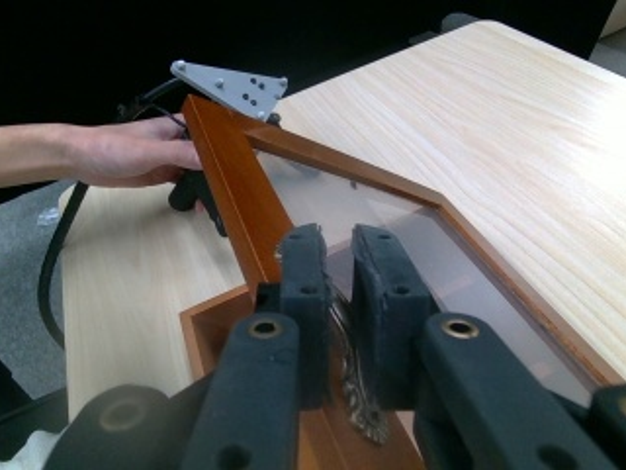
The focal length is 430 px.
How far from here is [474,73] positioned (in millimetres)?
504

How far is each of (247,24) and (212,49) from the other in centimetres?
11.0

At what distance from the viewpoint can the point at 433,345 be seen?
0.07 m

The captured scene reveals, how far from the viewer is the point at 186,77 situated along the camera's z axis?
0.28 m

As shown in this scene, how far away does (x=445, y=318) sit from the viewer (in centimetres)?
7.4

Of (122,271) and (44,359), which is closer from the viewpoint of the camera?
(122,271)

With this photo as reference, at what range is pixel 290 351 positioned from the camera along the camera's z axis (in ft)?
0.21

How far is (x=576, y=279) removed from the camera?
0.31 meters

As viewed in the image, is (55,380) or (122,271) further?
(55,380)

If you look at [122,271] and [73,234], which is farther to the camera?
[73,234]

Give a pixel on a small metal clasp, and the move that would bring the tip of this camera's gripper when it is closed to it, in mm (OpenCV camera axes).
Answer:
(357, 386), offset (5, 28, -17)

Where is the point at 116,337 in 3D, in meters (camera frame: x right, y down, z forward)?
(-0.161, 0.084, 0.342)

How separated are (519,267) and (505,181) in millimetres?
96

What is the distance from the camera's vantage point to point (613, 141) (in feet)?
1.30

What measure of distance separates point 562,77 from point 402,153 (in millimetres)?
207

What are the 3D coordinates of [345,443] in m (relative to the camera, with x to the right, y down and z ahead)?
(0.007, 0.043, 0.089)

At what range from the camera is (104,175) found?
1.123 ft

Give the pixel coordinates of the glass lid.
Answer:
(394, 224)

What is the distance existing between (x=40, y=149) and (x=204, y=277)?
167 millimetres
